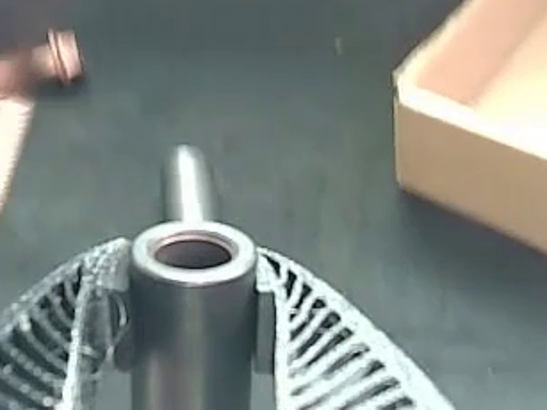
Along the viewing direction, how far away is the surface at (307, 182)? A rough figure will do.
About 29 centimetres.

What distance separates the surface at (341, 40) from the camera? A rough figure will do.
About 34 centimetres.

Q: distance between the dark sleeve @ (187, 369) and the surface at (250, 54)? A rough figure will do.
About 23 centimetres.

Give me the range from the camera to the surface at (293, 113). A rough figure will do.
About 31 centimetres.

Quick one: the dark sleeve @ (187, 369) or the surface at (321, 223), which is farther out from the camera?
The surface at (321, 223).

distance from camera to the surface at (250, 207)? A rough figure will do.
About 28 centimetres.

I want to know how far the surface at (116, 318) is from the camera. A rough figure will do.
About 12 centimetres.

